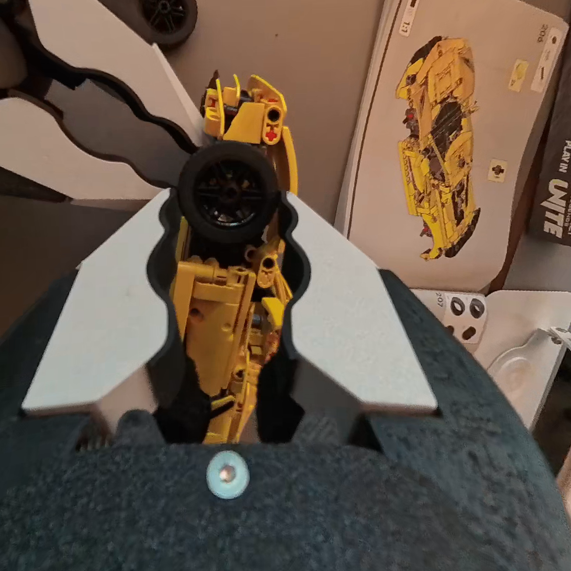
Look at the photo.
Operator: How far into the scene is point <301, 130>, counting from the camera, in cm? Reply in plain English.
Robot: I'd say 27 centimetres.
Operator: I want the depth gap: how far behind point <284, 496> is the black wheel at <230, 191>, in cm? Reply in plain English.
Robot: Just about 9 centimetres.
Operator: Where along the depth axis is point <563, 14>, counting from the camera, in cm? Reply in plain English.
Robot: About 33 centimetres.
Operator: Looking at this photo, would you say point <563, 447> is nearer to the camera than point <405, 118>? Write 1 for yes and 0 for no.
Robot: 0
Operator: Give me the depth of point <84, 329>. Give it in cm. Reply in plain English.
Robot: 7 centimetres.
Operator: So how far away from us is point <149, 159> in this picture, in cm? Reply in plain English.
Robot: Maybe 23 centimetres.
